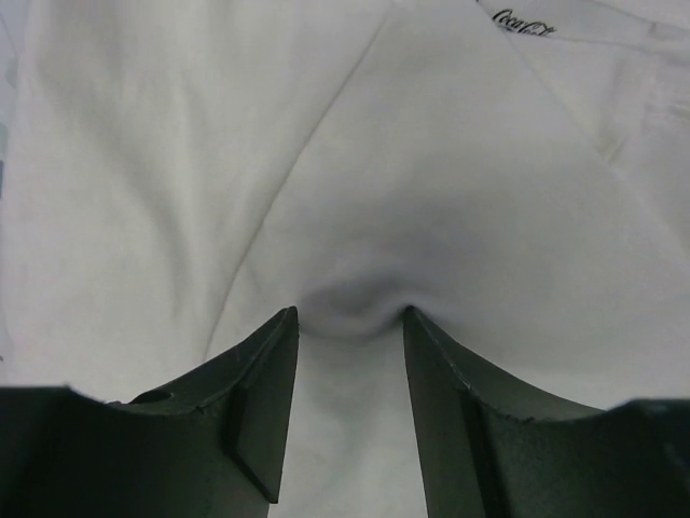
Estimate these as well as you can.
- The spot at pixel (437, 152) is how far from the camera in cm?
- ~13.3 cm
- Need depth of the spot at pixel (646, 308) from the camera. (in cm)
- ~13.8 cm
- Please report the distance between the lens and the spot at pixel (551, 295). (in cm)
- ~14.3 cm
